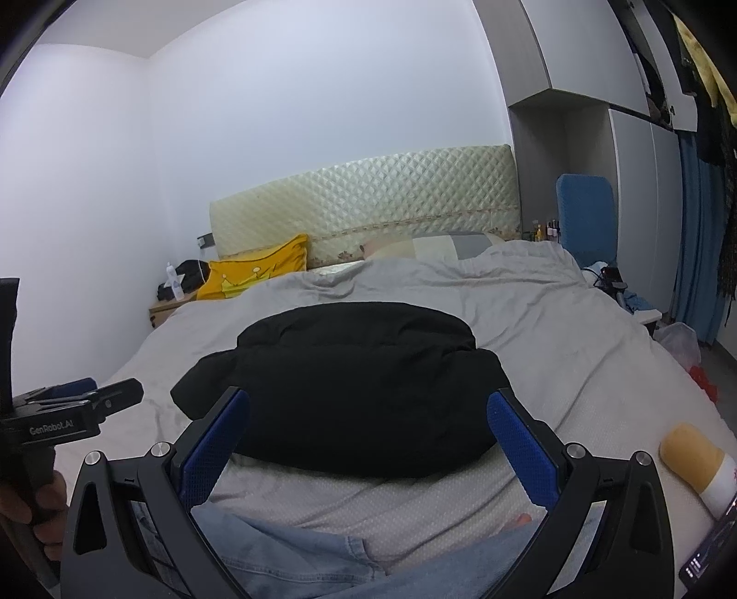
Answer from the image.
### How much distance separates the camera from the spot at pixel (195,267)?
1.567 meters

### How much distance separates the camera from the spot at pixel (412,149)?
1.290 meters

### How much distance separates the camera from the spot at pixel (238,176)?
1.399 meters

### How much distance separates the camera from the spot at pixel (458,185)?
1.261 meters

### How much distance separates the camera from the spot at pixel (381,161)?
1.271 meters

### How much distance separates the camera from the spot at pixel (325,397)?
0.350 meters

